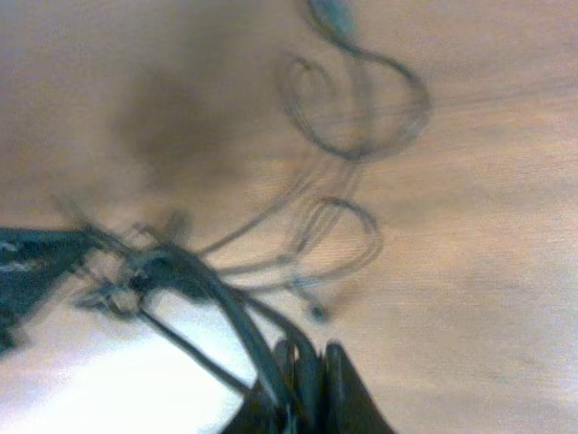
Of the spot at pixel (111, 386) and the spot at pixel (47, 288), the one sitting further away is the spot at pixel (111, 386).
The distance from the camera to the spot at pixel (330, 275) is twenty-nine centimetres.
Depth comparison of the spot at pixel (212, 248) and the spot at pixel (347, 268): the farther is the spot at pixel (212, 248).
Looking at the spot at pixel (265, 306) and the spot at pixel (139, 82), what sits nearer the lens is the spot at pixel (265, 306).
